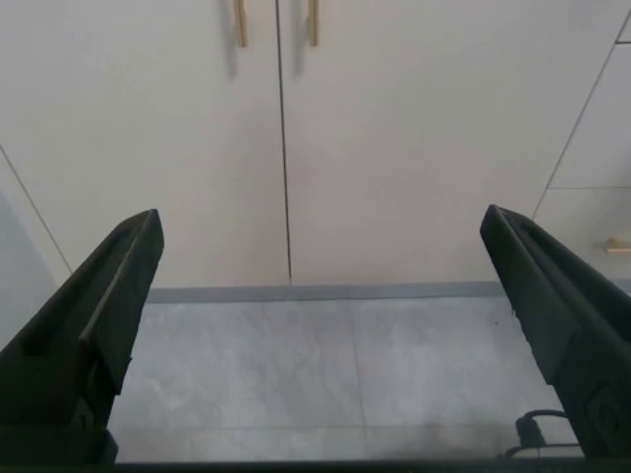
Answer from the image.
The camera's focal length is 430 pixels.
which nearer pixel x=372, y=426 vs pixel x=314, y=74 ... pixel x=314, y=74
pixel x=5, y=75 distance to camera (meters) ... 0.517
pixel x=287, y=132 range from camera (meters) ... 0.606
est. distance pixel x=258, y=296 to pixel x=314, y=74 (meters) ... 0.531
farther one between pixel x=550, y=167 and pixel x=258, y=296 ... pixel x=258, y=296
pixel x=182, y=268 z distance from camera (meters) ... 0.797
